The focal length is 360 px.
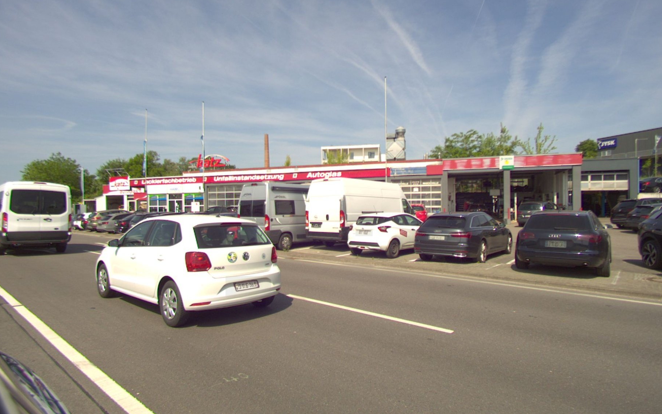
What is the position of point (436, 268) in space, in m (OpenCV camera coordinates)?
(2.76, 1.56, 9.60)

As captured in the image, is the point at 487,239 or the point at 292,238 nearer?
the point at 292,238

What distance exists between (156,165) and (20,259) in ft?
196

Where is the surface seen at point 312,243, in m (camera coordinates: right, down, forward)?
(-0.23, 0.46, 4.69)

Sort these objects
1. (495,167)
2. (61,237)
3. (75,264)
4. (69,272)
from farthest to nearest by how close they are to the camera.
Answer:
(495,167) → (61,237) → (75,264) → (69,272)

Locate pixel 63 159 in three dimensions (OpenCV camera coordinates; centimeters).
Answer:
(-5308, -909, 7110)

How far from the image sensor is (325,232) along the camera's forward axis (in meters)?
14.1

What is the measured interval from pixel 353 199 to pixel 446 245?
480cm

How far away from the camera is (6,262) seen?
10841 millimetres

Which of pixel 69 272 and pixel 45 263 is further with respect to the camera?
pixel 45 263

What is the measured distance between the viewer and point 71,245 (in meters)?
12.0

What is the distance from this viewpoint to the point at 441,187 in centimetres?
2998

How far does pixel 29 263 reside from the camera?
35.6ft

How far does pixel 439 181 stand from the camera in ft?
98.6

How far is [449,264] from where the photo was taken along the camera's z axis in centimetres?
1008

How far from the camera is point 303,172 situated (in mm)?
40129

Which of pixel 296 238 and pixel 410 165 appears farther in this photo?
pixel 410 165

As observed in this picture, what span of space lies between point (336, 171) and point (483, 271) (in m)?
24.4

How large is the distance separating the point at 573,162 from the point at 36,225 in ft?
103

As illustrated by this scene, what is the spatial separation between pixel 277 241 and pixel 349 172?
91.8 feet

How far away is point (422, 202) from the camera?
30554 mm

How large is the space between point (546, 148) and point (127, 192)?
170 ft

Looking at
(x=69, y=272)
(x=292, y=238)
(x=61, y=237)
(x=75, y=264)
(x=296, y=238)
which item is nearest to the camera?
(x=296, y=238)
